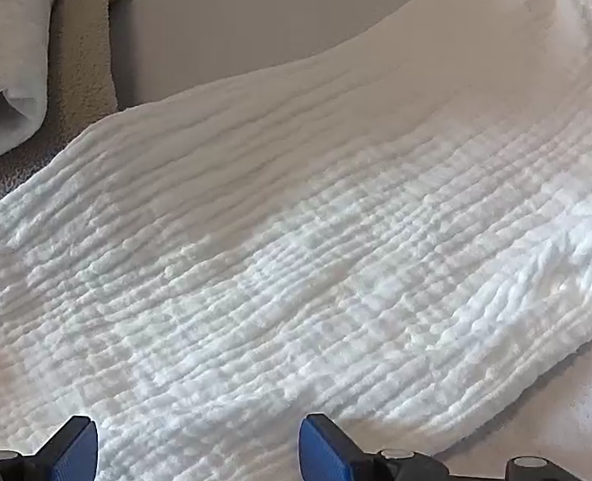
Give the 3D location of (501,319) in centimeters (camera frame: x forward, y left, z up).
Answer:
(17.6, -6.3, -2.3)

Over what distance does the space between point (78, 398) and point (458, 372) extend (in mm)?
119

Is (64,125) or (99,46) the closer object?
(64,125)

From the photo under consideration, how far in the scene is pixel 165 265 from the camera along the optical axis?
0.20m

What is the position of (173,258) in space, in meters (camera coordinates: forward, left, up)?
(0.205, 0.042, -0.006)

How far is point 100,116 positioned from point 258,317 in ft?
0.31

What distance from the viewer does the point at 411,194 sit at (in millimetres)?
214

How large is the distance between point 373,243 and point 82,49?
0.465ft

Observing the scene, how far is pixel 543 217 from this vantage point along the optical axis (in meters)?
0.20

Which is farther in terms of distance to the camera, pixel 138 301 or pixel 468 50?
pixel 468 50

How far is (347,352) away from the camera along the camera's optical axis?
181mm

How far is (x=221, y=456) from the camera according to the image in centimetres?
16.0

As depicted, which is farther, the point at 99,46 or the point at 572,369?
the point at 99,46

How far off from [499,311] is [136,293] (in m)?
0.12

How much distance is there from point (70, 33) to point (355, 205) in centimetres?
14.1

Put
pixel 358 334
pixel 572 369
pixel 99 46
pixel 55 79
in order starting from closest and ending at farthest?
pixel 572 369
pixel 358 334
pixel 55 79
pixel 99 46

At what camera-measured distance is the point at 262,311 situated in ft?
0.64

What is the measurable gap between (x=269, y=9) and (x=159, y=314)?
7.37 inches

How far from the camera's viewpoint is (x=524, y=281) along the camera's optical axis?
17.8 centimetres

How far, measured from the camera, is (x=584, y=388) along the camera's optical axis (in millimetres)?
160

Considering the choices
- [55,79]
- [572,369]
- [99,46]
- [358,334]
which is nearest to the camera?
[572,369]

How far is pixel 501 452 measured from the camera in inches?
6.06

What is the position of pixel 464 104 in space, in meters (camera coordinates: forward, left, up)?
(0.237, -0.069, 0.055)
